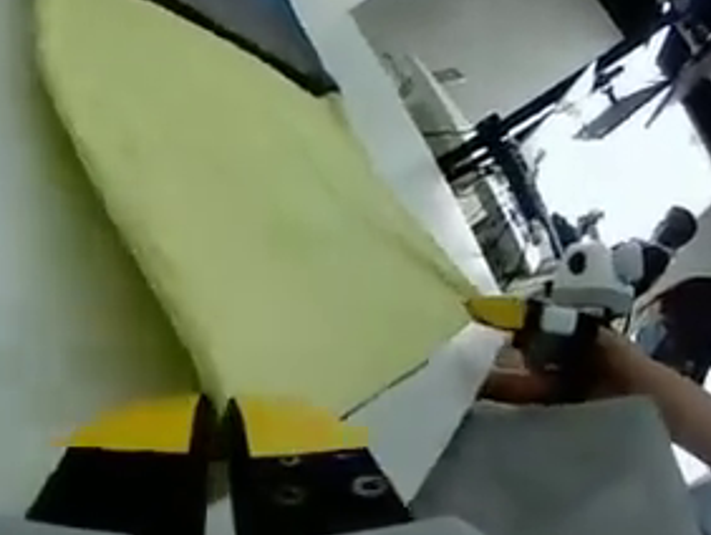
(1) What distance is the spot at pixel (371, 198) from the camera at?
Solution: I'd estimate 42.3 centimetres.
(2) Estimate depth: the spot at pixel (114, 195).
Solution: 15.9 centimetres from the camera.
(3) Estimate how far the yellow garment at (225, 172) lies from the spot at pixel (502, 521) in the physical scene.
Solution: 28.4 centimetres or so.
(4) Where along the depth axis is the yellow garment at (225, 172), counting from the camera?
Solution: Approximately 23.6 centimetres.
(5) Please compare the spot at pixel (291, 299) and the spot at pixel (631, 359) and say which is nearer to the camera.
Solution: Going with the spot at pixel (291, 299).
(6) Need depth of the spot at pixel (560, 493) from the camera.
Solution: Somewhere near 33.0 centimetres.
